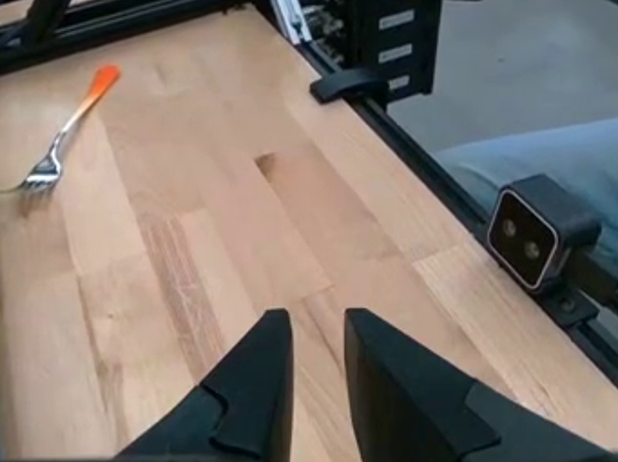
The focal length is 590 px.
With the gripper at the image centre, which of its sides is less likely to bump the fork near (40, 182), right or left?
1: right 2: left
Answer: 1
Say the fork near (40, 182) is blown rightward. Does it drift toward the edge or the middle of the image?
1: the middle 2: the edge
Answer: 1
